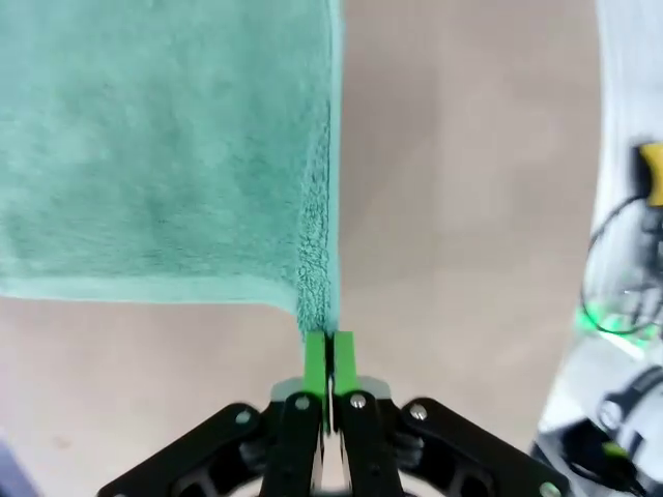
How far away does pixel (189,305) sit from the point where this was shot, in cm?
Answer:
That's 24.4 centimetres.
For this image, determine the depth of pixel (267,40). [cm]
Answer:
Looks like 19.5 centimetres.
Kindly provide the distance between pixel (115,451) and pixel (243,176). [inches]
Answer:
11.4 inches
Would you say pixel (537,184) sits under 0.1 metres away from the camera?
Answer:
No
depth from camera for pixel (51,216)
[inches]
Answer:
Approximately 8.3 inches.
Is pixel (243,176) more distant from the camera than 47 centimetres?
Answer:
No
